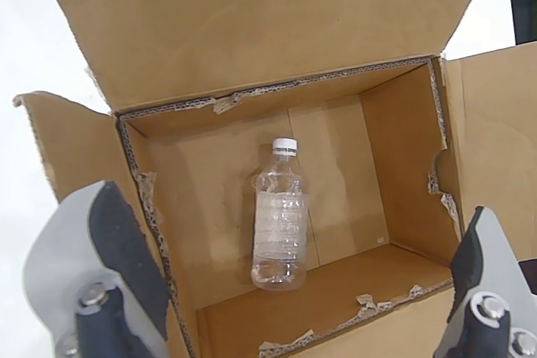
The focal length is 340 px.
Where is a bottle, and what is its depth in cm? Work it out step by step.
Location: (279, 244)
Edges: (278, 290), (280, 137)
Span in pixels = √((280 - 278)² + (290 - 137)²) = 153 px
Physical span ≈ 17.7 cm
Depth = focal length · physical span / span in pixels = 340 · 17.7 / 153 = 39.3 cm
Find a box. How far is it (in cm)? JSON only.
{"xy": [218, 39], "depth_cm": 22.9}
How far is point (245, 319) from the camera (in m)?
0.376
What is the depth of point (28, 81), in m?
0.362
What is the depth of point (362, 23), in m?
0.265
